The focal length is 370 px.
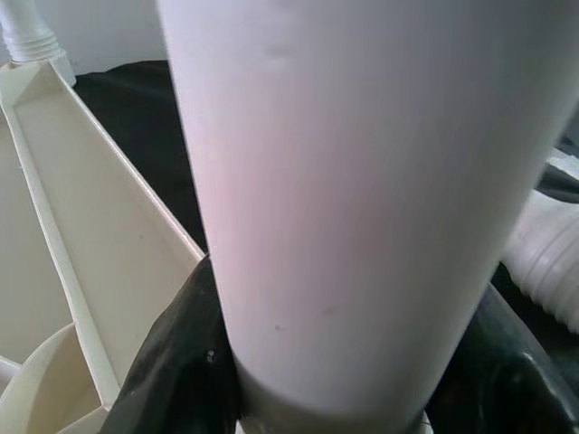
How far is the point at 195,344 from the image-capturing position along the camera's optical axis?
0.191ft

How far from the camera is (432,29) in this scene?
3.9cm

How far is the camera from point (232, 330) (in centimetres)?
6.0

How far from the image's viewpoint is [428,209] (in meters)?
0.05

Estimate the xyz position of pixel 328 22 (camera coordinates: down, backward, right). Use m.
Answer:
(-0.020, -0.040, 0.004)

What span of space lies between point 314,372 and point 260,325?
11mm

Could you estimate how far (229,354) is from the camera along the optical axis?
0.06 meters

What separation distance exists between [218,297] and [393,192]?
37mm

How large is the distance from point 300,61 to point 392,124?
0.042 feet

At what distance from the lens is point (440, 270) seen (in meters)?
0.05

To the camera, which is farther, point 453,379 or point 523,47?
point 453,379

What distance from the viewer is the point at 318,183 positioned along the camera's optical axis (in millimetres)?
47

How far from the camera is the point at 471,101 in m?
0.04

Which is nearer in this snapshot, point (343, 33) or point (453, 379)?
point (343, 33)

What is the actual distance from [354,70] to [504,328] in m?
0.05

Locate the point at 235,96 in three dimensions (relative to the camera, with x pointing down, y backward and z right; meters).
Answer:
(-0.014, -0.046, -0.007)

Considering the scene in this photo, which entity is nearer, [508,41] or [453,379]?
[508,41]

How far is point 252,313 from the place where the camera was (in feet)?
0.18

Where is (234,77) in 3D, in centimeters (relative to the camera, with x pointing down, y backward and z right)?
(-1.6, -4.5, -0.7)
